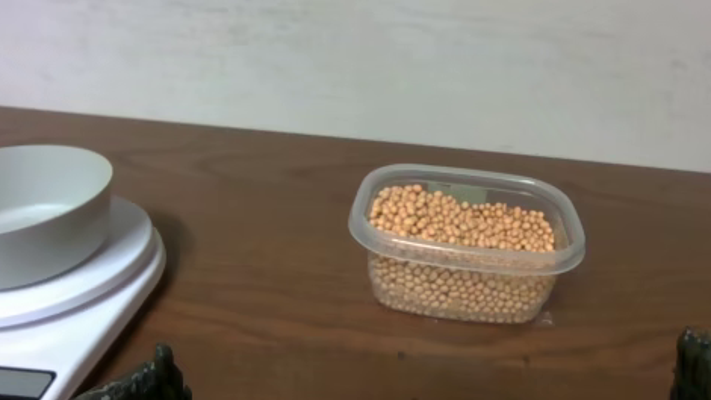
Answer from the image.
(1) Which vertical rule-of-thirds line is the bowl located at (23, 196) nearer to: right or left?
Solution: left
(2) If the white scale located at (26, 337) were pushed directly toward the centre of the photo, which way would it move in the image, left or right?
Solution: right
(3) Seen through the back of a slide of this image, which side holds the white scale located at (26, 337), left or right?
Solution: right
